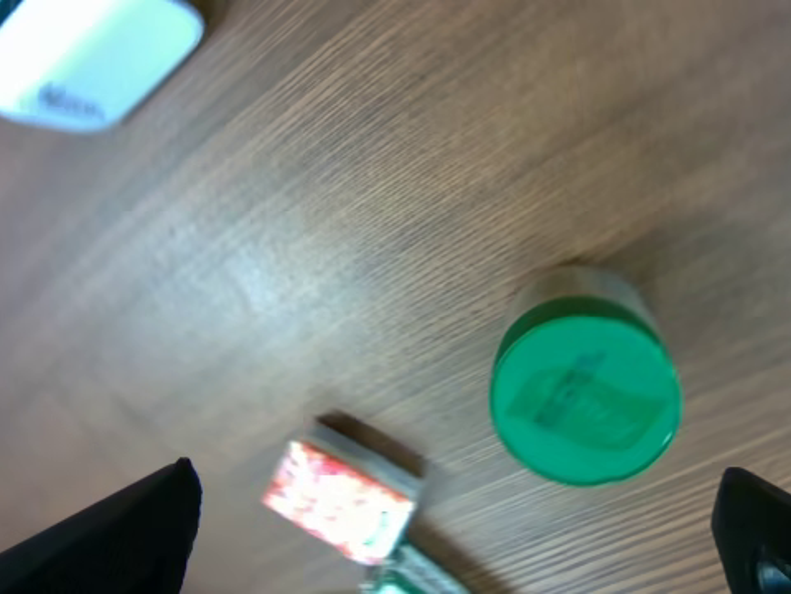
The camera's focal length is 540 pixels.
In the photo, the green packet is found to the left of the gripper.
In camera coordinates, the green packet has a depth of 30.5 centimeters.
